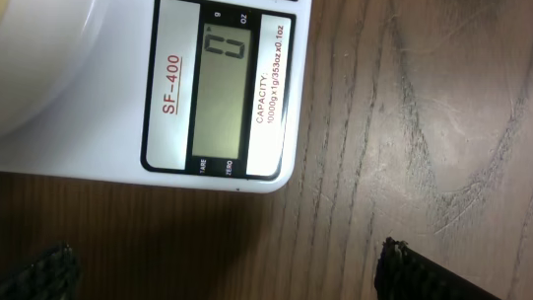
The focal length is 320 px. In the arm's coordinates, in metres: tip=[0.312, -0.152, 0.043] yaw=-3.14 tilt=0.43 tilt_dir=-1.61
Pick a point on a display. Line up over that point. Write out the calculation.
Display: at (225, 53)
Where the gripper would land: (226, 220)
Gap right in the image ≈ -0.002 m
Gap up in the image ≈ 0.071 m
Image right, in the arm's axes = (cos(yaw), sin(yaw)) = (cos(-3.14), sin(-3.14)) = (-1.000, -0.002)
Image up, in the arm's axes = (-sin(yaw), cos(yaw)) = (0.002, -1.000)
Move = gap right * image right + gap up * image up = -0.002 * (-1.000, -0.002) + 0.071 * (0.002, -1.000) = (0.002, -0.071) m
New position = tip + move = (0.312, -0.152) + (0.002, -0.071) = (0.314, -0.223) m
Length of the move = sqrt(0.002^2 + (-0.071)^2) = 0.071 m
Lined up before moving (within 0.02 m)? 0.071 >= 0.02, so no
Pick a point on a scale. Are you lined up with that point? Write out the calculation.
Scale: at (170, 99)
Where the gripper would land: (226, 220)
Gap right in the image ≈ -0.023 m
Gap up in the image ≈ 0.052 m
Image right, in the arm's axes = (cos(yaw), sin(yaw)) = (cos(-3.14), sin(-3.14)) = (-1.000, -0.002)
Image up, in the arm's axes = (-sin(yaw), cos(yaw)) = (0.002, -1.000)
Move = gap right * image right + gap up * image up = -0.023 * (-1.000, -0.002) + 0.052 * (0.002, -1.000) = (0.023, -0.052) m
New position = tip + move = (0.312, -0.152) + (0.023, -0.052) = (0.335, -0.204) m
Length of the move = sqrt(0.023^2 + (-0.052)^2) = 0.057 m
Lined up (within 0.02 m)? 0.057 >= 0.02, so no
